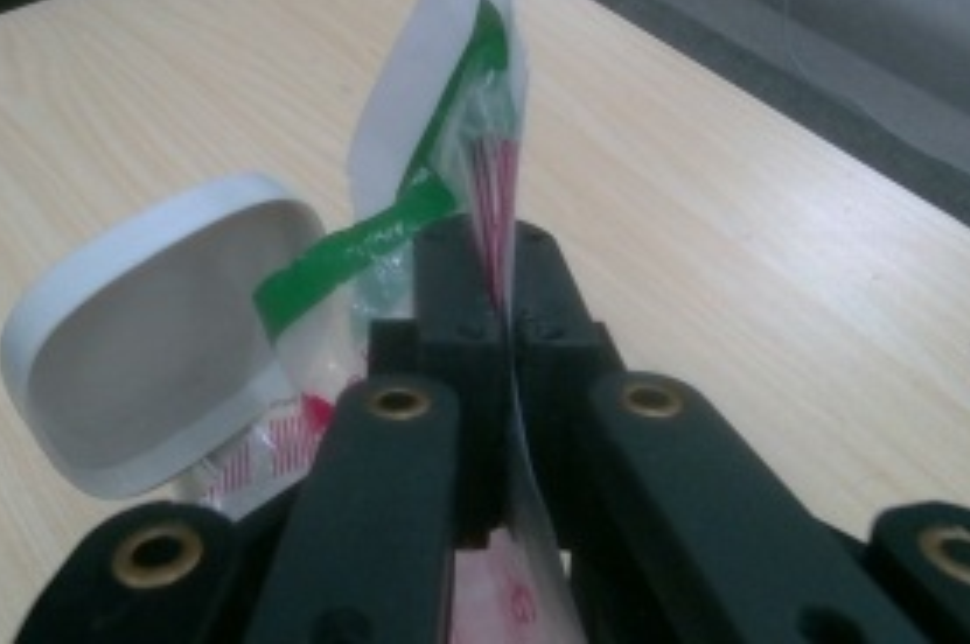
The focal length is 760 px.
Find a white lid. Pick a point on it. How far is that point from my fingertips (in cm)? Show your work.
Where the fingertips would meet: pixel (464, 268), depth ≈ 11.2 cm
White lid: pixel (134, 355), depth ≈ 16.4 cm
Forward = object depth - fingertip depth = 16.4 - 11.2 = 5.2 cm
Right of the fingertips ≈ -6.7 cm
Down from the fingertips ≈ 2.2 cm
Straight-line distance = sqrt(forward^2 + right^2 + down^2) = sqrt(5.2^2 + (-6.7)^2 + 2.2^2) = 8.8 cm
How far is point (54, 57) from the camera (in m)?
0.453
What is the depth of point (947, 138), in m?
1.427
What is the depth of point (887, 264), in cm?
39.6
